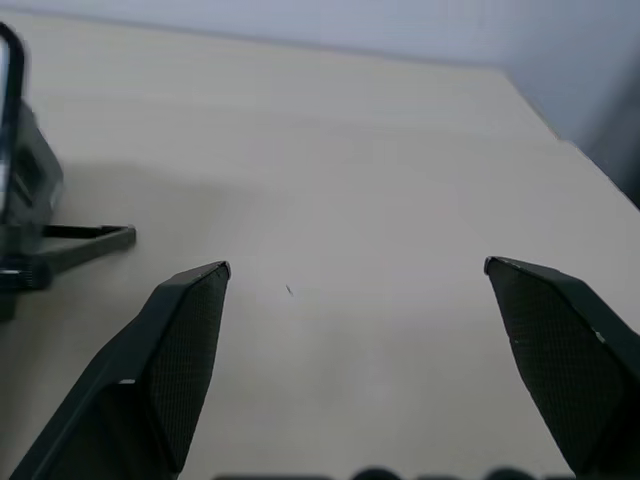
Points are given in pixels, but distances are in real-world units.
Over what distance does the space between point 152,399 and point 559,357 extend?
7.2 cm

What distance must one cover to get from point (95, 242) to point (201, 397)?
0.134m

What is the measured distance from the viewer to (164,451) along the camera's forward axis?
0.066m

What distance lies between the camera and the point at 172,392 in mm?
67

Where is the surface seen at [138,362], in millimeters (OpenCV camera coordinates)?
(-27, 19, 60)

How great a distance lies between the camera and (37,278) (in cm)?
13.4

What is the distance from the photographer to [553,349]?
0.246 ft

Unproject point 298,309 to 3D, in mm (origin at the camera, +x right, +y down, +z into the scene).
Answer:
(-9, 38, 217)

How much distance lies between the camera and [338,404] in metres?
0.177

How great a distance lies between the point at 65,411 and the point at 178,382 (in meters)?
0.018

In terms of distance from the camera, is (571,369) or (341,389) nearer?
(571,369)

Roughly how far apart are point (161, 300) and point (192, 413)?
0.023 metres

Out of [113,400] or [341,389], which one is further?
[341,389]

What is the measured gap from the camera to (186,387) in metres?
0.073

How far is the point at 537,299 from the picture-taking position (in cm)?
8.0

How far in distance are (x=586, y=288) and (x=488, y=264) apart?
31 mm

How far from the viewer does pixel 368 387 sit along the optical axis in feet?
0.603

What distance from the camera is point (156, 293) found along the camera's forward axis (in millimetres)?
75

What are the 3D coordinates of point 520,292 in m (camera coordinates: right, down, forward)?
(0.046, 0.012, 0.087)
